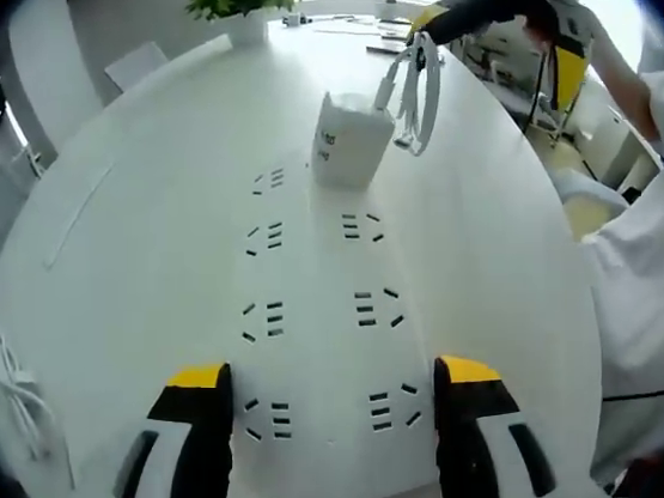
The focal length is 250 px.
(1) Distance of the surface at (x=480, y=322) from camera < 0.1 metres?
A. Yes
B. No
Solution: B
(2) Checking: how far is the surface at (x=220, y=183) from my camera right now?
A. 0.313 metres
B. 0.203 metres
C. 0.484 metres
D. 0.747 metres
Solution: B
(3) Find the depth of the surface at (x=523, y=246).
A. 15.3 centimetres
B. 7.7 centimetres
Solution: A
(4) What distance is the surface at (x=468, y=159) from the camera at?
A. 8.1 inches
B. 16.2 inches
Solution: A
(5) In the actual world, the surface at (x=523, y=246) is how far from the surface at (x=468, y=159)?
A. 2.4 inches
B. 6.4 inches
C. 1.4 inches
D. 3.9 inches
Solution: D
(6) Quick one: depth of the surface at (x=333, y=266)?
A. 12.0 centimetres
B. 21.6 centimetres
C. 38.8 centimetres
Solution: A
